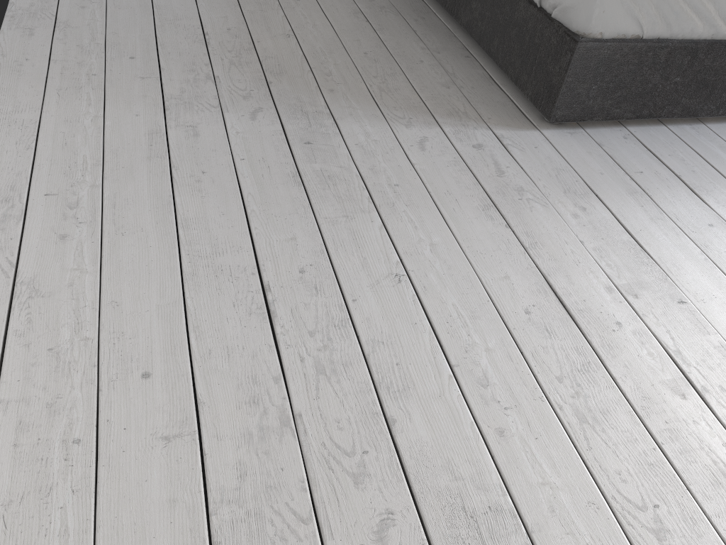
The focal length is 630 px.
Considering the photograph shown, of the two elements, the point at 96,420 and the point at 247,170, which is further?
the point at 247,170

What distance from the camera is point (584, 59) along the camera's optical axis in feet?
6.48

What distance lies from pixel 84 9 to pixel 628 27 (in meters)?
1.96

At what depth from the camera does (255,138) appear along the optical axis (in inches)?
74.2

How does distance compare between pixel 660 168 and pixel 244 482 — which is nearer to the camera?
pixel 244 482

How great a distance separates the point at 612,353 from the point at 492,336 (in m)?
0.27

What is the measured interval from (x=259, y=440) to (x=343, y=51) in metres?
1.72

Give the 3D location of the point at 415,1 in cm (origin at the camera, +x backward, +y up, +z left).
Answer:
(-292, 124, -24)

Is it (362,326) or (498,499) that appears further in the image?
(362,326)

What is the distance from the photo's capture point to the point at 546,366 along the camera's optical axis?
1361 mm

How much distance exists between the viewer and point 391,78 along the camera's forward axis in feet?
7.53

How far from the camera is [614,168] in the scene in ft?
6.62

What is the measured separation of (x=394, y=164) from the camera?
73.9 inches

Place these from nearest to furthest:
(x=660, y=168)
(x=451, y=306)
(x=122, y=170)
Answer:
(x=451, y=306), (x=122, y=170), (x=660, y=168)

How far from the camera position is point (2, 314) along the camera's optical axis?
1.29m

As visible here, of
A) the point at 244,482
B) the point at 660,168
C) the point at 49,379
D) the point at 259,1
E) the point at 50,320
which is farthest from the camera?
the point at 259,1

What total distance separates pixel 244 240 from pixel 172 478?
639mm

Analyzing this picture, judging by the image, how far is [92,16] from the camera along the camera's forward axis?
2.37 m

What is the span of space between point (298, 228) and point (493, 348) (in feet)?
1.87

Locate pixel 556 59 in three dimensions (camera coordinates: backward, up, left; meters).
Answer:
(-2.04, 0.68, -0.63)

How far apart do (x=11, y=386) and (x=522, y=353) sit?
1.03 m

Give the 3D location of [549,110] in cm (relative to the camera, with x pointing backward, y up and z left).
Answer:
(-211, 54, -62)

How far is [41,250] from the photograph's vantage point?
143 cm
